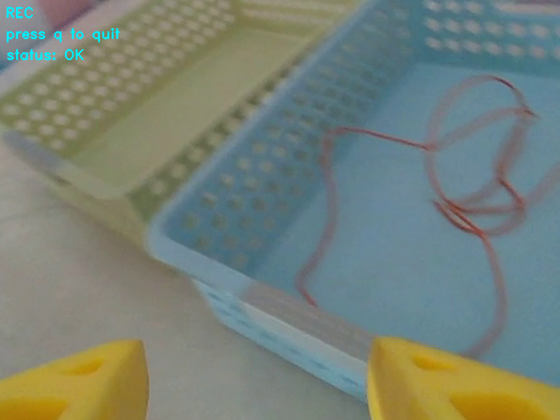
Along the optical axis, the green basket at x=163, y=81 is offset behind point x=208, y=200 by 22.3 centimeters.
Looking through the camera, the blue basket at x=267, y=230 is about 30.3 centimeters away.
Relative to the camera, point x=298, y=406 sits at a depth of 24.8 centimeters.
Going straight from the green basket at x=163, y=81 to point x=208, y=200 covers 26.5 centimeters.
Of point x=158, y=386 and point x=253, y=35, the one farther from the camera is point x=253, y=35.
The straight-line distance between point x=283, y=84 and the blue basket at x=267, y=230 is 8.5 centimeters.
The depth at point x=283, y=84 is 28.9 centimeters.
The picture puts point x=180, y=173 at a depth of 28.0 centimeters.
